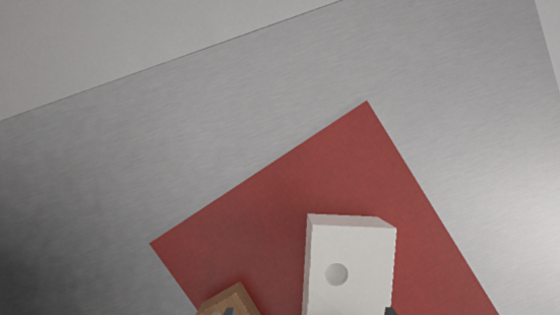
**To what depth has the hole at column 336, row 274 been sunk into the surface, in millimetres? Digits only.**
8

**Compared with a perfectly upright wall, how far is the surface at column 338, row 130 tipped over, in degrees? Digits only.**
90

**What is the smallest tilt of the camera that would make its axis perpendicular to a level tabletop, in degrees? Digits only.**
2

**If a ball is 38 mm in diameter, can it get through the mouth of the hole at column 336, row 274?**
no

